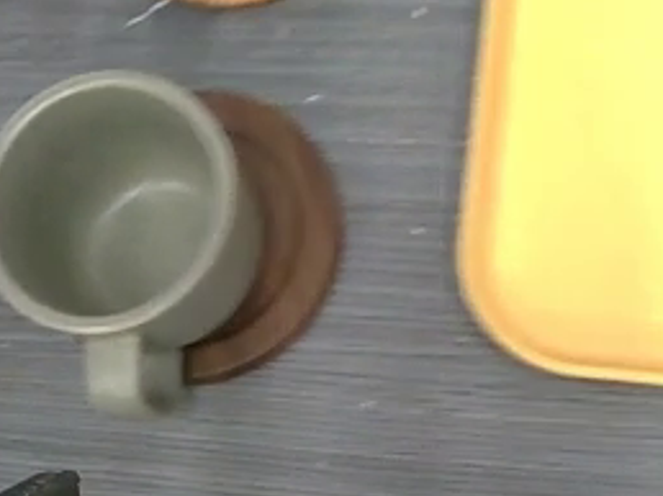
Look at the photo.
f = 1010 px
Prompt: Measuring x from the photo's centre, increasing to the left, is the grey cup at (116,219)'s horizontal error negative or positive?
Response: Positive

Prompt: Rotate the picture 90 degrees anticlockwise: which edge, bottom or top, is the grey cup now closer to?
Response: Bottom

